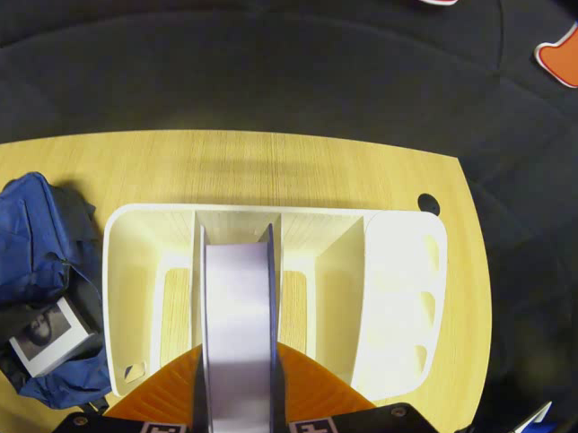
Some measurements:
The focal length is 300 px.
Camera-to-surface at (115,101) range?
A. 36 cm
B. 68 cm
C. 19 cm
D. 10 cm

A.

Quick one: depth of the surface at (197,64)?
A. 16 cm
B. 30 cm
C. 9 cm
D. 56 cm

B.

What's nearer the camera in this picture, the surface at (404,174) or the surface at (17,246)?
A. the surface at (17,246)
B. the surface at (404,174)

A.

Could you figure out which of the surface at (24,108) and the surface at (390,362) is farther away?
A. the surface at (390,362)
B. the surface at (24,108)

B.

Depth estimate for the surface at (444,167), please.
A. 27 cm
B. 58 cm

B.

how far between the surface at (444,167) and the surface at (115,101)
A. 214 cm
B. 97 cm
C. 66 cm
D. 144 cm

C.

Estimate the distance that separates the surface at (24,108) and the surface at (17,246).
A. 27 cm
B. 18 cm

A.

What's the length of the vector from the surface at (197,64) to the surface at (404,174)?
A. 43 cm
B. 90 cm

A.

